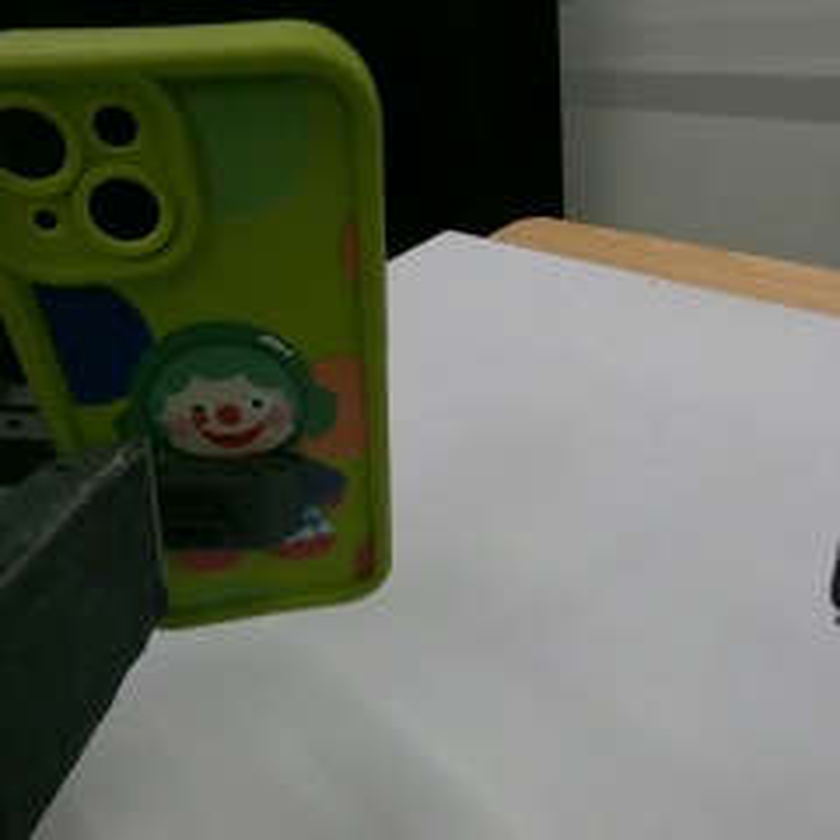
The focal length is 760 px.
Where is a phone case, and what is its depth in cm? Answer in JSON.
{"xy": [159, 152], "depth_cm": 12.8}
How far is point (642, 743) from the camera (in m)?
0.238
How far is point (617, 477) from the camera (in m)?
0.342
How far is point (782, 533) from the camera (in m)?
0.299
